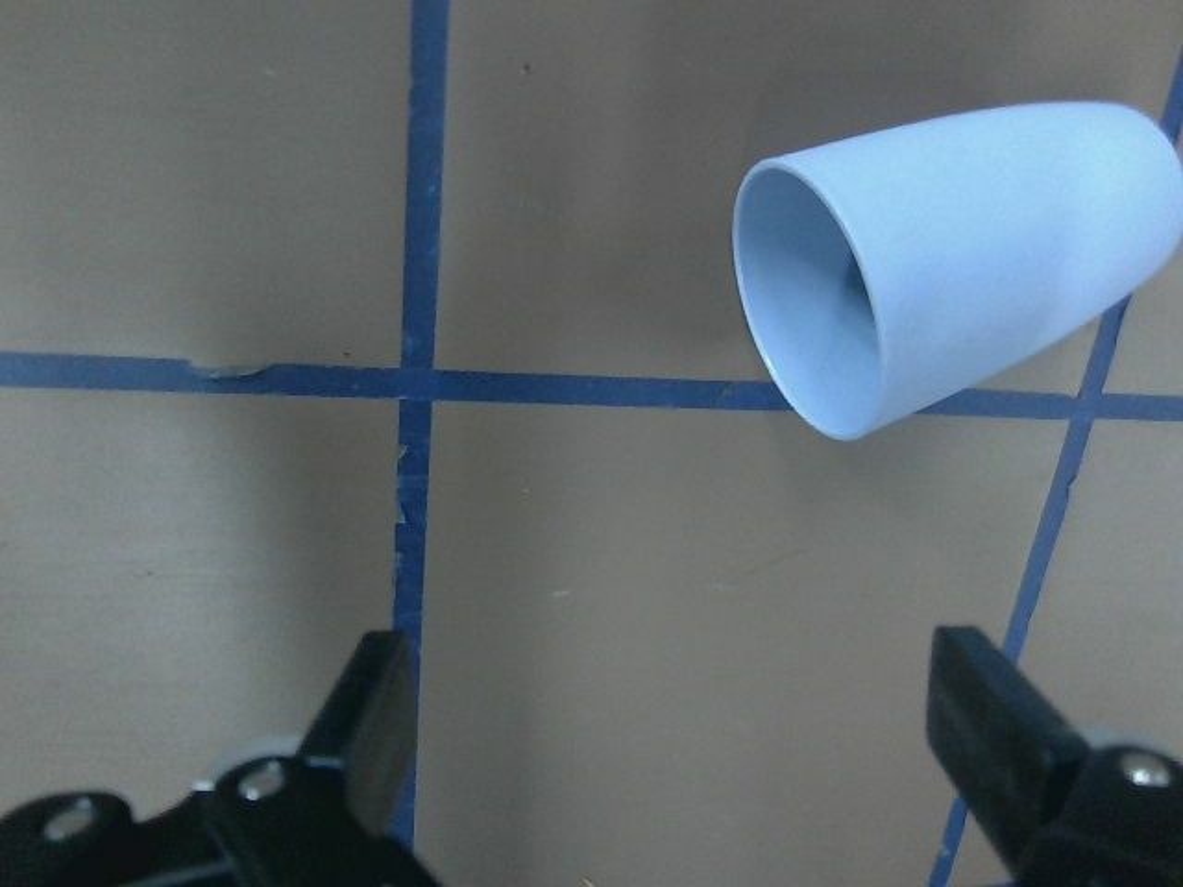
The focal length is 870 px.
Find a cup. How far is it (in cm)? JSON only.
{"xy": [914, 257], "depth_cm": 20.9}
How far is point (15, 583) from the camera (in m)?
0.233
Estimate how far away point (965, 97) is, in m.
0.258
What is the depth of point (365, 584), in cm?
25.9
